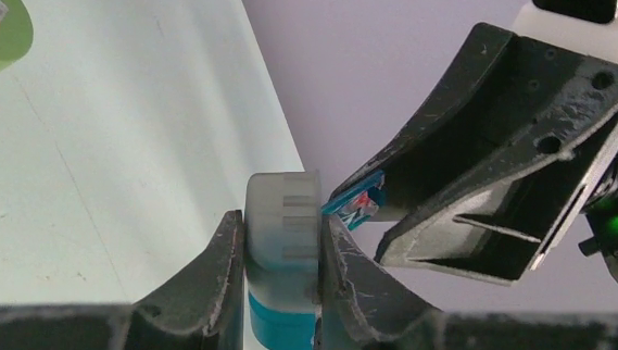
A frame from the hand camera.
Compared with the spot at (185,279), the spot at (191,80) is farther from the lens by forty-five centimetres.
